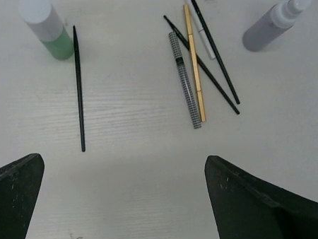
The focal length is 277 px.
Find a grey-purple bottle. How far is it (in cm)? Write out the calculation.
Location: (275, 21)
Edges: (270, 9), (286, 30)
Size in the image = √((286 − 270)² + (30 − 9)²) = 26 px
Actual size ≈ 2.9 cm
Depth = focal length × actual size / size in the image = 277 × 2.9 / 26 = 30.9 cm
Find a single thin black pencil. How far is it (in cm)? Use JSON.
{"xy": [78, 87], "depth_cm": 35.0}
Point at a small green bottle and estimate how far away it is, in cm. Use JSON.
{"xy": [47, 27], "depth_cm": 25.2}
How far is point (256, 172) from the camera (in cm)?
35.9
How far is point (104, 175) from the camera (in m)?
0.349
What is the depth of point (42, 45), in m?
0.352
